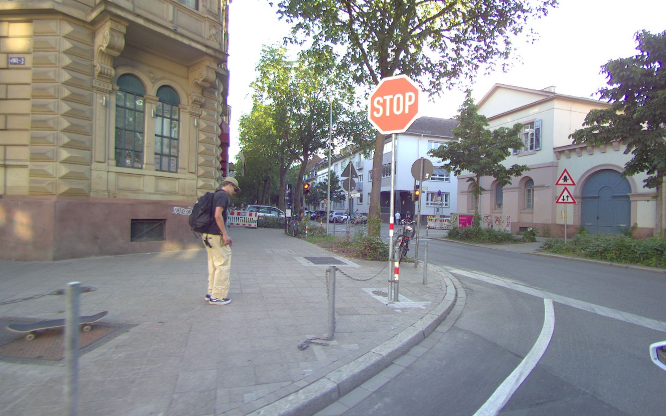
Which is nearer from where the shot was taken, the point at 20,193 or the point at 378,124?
the point at 378,124

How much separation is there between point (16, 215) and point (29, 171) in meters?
0.93

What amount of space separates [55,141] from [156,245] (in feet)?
10.1

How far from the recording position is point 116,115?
8256 millimetres

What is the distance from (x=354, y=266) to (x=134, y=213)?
5.55m

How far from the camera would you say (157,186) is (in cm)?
893

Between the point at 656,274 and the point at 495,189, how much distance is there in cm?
1848

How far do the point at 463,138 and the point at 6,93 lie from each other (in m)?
18.7

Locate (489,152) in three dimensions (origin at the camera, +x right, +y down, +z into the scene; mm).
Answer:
(8136, -2929, 17997)

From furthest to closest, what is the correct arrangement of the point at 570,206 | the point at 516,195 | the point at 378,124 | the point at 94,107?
the point at 516,195 → the point at 570,206 → the point at 94,107 → the point at 378,124

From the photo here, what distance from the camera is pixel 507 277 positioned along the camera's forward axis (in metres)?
7.57

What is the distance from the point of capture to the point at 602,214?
19.2m

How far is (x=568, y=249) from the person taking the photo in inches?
538

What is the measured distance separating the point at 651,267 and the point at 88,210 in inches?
599

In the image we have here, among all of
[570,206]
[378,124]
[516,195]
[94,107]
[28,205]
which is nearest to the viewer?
[378,124]

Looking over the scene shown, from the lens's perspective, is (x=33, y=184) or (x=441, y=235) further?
(x=441, y=235)

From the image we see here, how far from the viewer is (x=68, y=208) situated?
7.37 m

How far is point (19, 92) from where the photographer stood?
7326mm

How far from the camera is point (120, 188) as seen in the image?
824 centimetres

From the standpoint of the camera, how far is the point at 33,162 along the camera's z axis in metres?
7.13

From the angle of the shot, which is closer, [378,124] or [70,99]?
[378,124]

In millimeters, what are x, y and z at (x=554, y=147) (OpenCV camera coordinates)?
(13768, -3822, 21500)

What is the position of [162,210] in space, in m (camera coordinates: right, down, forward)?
(-4.54, -0.01, 8.95)
